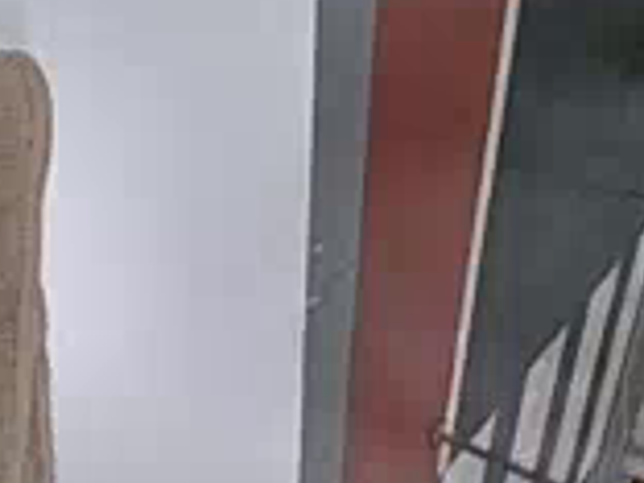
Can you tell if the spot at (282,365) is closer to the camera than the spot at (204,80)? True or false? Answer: False.
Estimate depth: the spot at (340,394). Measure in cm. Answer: About 271cm.
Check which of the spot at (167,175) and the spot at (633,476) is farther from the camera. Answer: The spot at (633,476).
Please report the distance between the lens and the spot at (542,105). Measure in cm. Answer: About 358cm.
